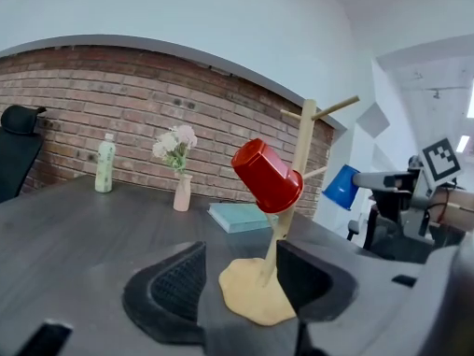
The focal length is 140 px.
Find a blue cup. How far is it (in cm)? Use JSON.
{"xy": [342, 192], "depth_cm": 22.4}
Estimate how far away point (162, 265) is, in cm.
6.3
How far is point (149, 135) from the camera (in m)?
0.605
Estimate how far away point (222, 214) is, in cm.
47.3
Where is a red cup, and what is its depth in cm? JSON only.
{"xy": [276, 185], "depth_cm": 15.6}
